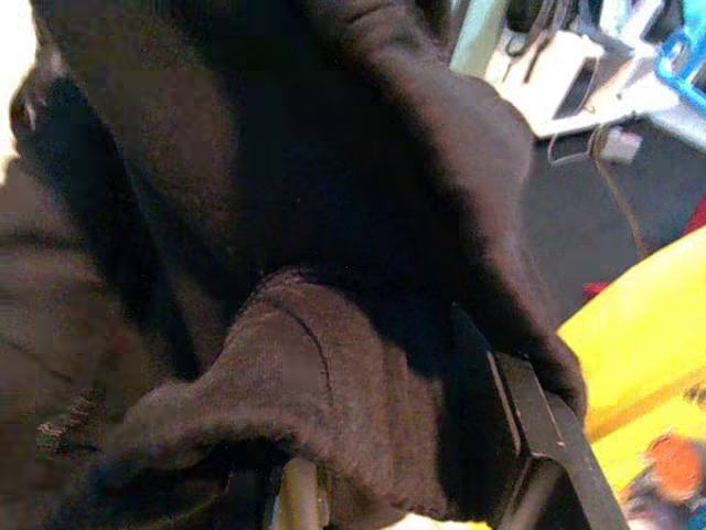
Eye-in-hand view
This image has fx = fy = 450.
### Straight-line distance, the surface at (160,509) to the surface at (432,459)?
45 mm

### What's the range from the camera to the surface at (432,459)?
78 mm

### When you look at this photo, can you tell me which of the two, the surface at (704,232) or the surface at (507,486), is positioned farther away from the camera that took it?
the surface at (704,232)

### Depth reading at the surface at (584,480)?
61 mm

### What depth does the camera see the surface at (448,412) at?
83 mm

